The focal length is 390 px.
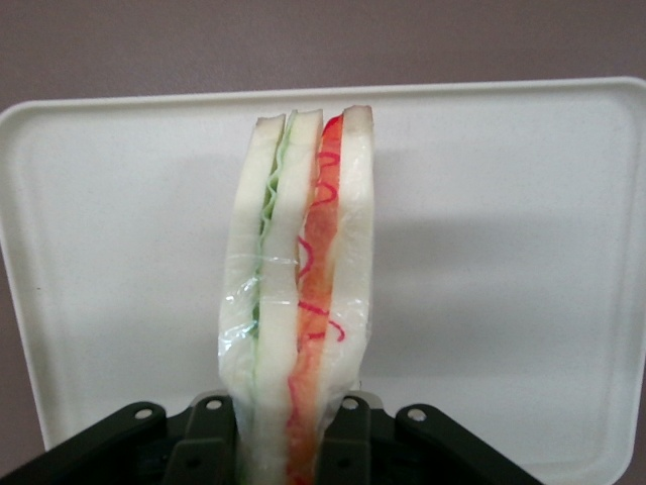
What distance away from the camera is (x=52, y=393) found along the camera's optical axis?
248 mm

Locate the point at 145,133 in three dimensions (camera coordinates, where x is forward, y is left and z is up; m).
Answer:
(0.218, 0.101, 0.064)

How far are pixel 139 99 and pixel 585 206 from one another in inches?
10.42

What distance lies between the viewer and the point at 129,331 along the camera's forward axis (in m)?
0.241

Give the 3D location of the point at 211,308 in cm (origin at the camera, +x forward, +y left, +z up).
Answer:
(24.0, 7.0, -3.7)

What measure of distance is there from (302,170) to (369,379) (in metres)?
0.173

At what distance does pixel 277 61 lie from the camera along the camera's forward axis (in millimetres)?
214

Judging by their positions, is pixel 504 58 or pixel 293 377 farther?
pixel 504 58

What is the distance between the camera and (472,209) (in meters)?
0.231

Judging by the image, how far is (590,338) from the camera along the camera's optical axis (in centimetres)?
25.0

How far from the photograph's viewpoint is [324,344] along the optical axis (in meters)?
0.107

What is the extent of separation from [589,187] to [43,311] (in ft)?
1.105

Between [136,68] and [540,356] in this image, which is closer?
[136,68]

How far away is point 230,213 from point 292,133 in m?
0.110

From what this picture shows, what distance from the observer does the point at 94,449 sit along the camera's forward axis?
96 mm

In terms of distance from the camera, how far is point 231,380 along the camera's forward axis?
109mm

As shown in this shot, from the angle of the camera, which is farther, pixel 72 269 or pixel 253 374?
pixel 72 269

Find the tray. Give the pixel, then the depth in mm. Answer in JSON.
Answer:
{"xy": [505, 254], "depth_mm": 237}
